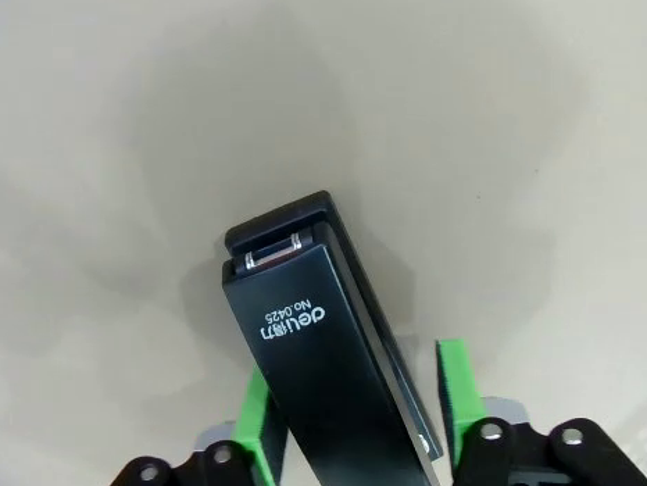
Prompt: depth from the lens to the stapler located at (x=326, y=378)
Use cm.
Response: Estimated at 11.1cm.

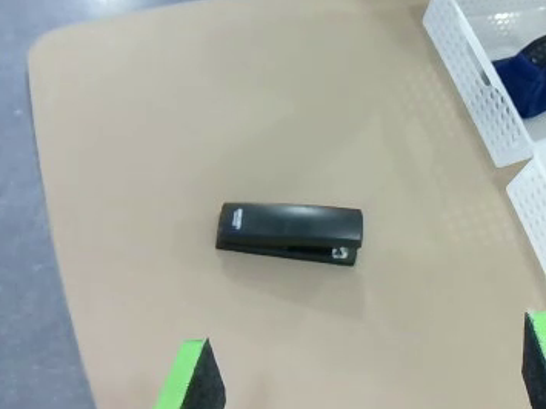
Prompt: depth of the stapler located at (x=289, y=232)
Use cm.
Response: Estimated at 42.9cm.

